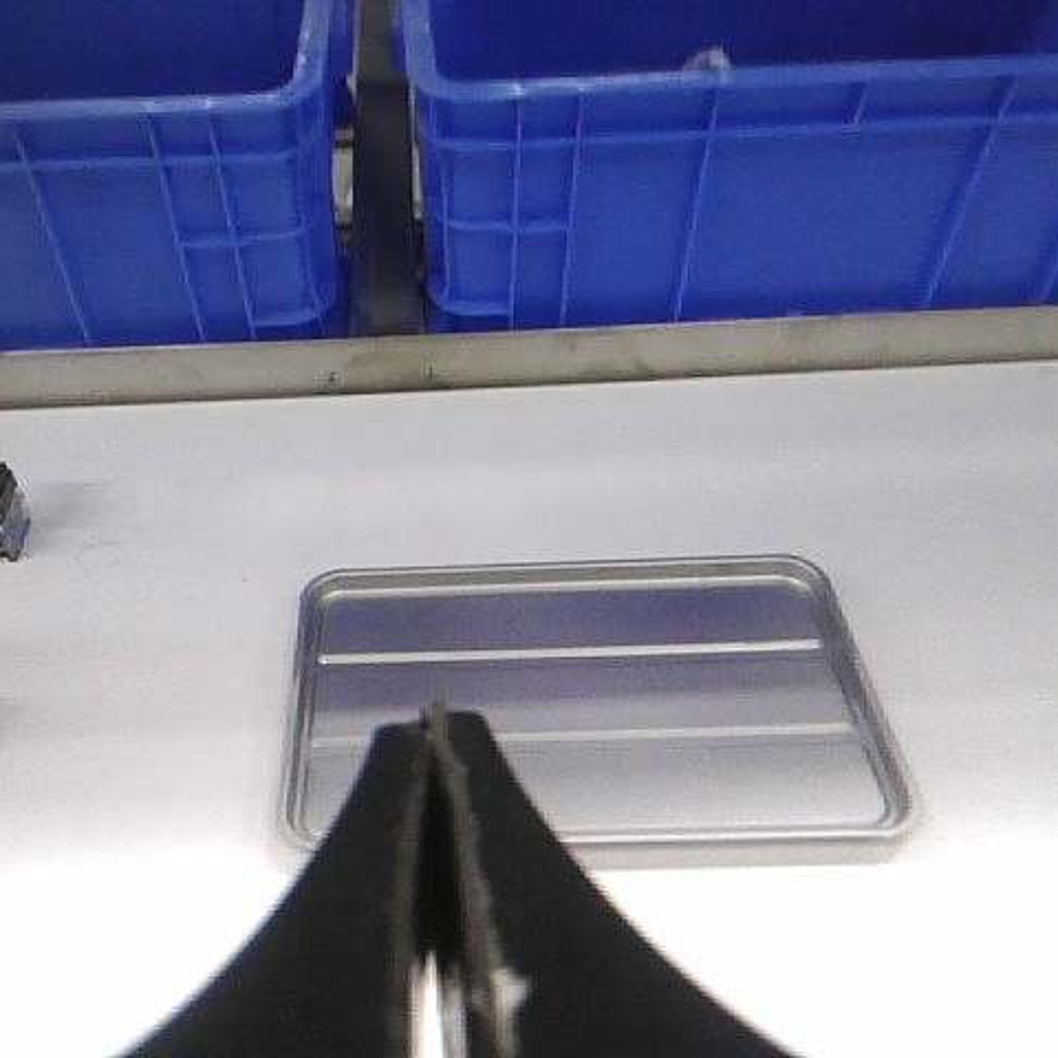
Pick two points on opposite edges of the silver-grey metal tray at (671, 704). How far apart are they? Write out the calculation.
True span ≈ 23.4 cm
Edges: (294, 710), (873, 698)
Span in the image = √((873 − 294)² + (710 − 698)²) = 579 px
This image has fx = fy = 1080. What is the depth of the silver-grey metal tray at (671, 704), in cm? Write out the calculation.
Depth = focal length × true span / span in the image = 1080 × 23.4 / 579 = 43.6 cm
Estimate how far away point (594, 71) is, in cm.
81.4
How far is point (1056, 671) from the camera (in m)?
0.45
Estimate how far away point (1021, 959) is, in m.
0.36
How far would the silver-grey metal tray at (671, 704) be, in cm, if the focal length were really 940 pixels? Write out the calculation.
Depth = focal length × true span / span in the image = 940 × 23.4 / 579 = 38.0 cm
